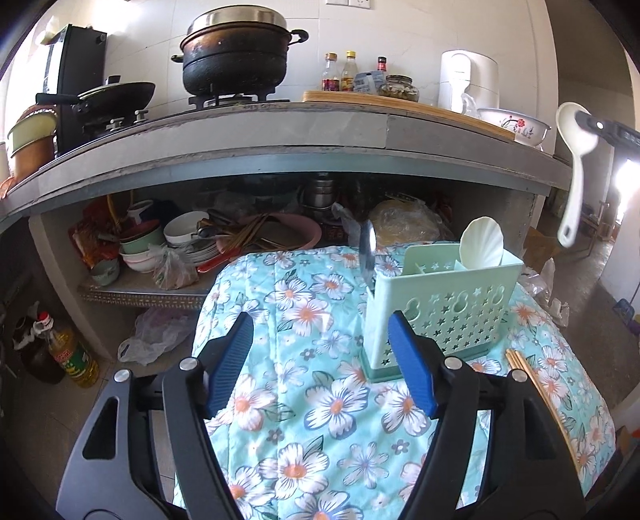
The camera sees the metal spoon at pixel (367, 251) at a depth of 24.1 cm.
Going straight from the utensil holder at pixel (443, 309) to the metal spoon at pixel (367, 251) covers 9.9 cm.
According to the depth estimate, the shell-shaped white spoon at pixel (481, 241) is 25.5 cm from the camera.
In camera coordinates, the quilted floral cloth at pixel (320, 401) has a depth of 23.3 cm.
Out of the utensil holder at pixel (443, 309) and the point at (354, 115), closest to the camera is the utensil holder at pixel (443, 309).
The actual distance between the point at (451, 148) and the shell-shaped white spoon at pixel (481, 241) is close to 19.6 cm.
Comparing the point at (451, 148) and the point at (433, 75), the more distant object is the point at (433, 75).
